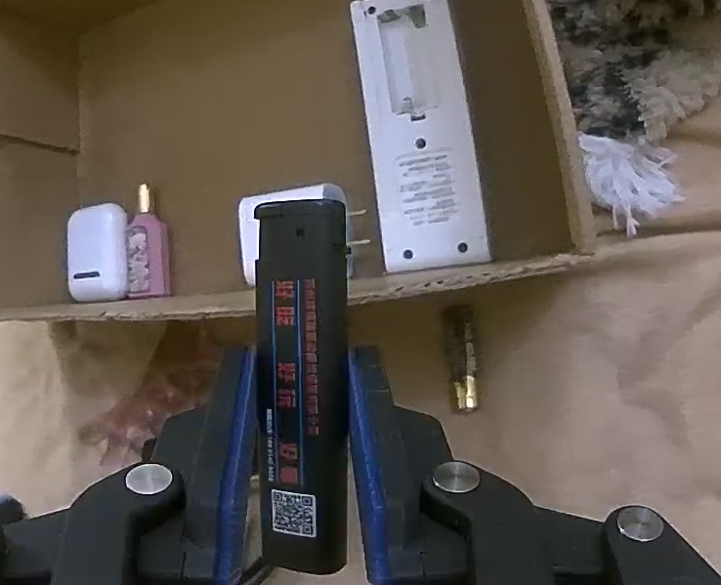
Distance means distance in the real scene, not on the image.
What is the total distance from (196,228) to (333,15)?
0.13m

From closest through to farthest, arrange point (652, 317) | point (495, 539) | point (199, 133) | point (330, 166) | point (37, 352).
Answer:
point (495, 539)
point (652, 317)
point (330, 166)
point (199, 133)
point (37, 352)

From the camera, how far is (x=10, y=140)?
11.20 inches

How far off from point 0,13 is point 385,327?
0.903 feet

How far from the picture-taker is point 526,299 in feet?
0.76

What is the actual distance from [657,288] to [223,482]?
0.614 ft

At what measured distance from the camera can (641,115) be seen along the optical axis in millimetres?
213

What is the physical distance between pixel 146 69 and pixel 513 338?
0.25 metres

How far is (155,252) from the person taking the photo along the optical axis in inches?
11.79

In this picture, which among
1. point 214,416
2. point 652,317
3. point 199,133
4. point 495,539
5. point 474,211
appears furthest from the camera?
point 199,133

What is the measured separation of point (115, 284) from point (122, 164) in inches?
2.83

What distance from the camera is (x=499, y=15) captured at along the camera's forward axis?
23.8 cm

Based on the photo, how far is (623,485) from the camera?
0.650 feet

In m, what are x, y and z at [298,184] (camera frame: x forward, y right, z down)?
(0.276, -0.029, -0.050)

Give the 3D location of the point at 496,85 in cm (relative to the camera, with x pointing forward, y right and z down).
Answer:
(24.0, 5.9, -8.6)

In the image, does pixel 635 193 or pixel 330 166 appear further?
pixel 330 166

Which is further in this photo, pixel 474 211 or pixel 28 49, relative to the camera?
pixel 28 49

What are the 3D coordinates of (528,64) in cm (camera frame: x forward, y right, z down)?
(23.4, 7.3, -9.4)

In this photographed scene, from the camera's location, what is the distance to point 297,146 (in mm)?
277

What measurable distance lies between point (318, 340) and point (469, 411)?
0.442ft

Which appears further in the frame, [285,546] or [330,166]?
[330,166]

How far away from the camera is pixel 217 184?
0.29m

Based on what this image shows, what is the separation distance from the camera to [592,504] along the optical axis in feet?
0.66
